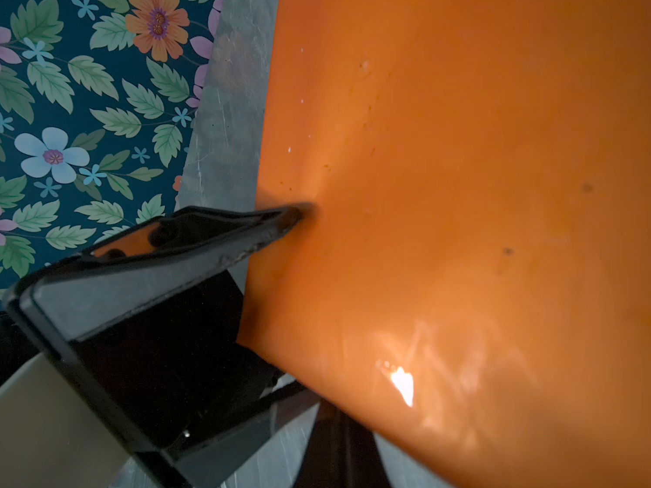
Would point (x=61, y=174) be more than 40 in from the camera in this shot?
No.

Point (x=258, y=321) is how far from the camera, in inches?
4.2 in.

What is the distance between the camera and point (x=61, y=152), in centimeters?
52.2 cm.

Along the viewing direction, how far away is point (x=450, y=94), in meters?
0.055 m.

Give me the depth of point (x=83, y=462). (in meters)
0.110 m.

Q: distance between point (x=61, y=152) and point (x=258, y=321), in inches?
24.6 in.

